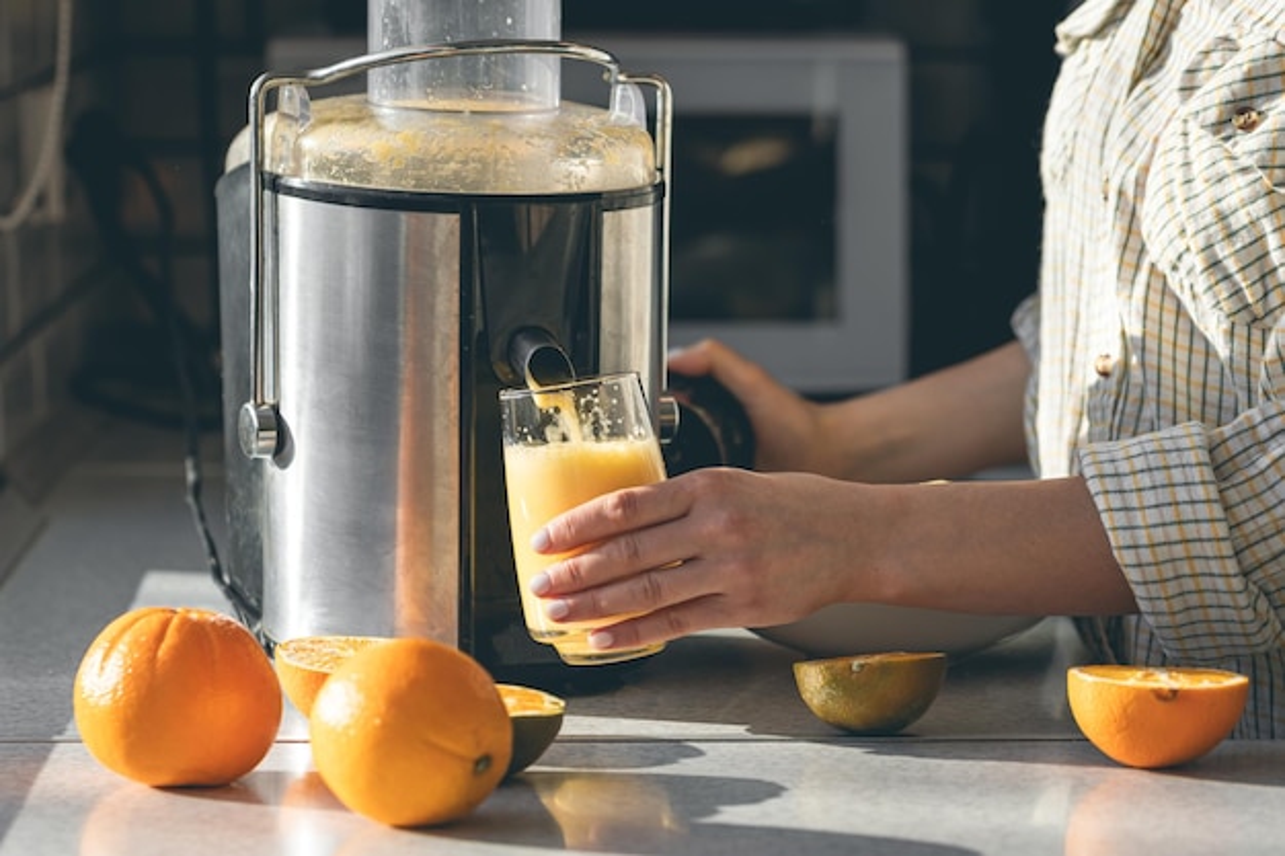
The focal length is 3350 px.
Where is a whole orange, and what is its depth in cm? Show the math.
Pixel: (177, 698)
Edge pixels: (74, 684), (280, 713)
Apparent span = sqrt((280 - 74)^2 + (713 - 684)^2) = 208 px
True span: about 8.8 cm
Depth = focal length * true span / apparent span = 3350 * 8.8 / 208 = 141.7 cm
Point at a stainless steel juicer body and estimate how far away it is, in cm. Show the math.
Pixel: (409, 376)
Edge pixels: (298, 635), (551, 44)
Apparent span = sqrt((551 - 298)^2 + (635 - 44)^2) = 643 px
True span: about 29.8 cm
Depth = focal length * true span / apparent span = 3350 * 29.8 / 643 = 155.3 cm
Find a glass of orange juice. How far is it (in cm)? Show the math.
Pixel: (571, 475)
Edge pixels: (559, 655), (583, 378)
Apparent span = sqrt((583 - 559)^2 + (655 - 378)^2) = 278 px
True span: about 12.3 cm
Depth = focal length * true span / apparent span = 3350 * 12.3 / 278 = 148.2 cm
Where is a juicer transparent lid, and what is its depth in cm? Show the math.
Pixel: (456, 132)
Edge pixels: (243, 132), (666, 132)
Apparent span = 666 - 243 = 423 px
True span: about 19.4 cm
Depth = focal length * true span / apparent span = 3350 * 19.4 / 423 = 153.6 cm
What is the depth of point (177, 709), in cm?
140.6
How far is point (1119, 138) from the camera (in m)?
1.69
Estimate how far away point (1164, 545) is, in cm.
154.1
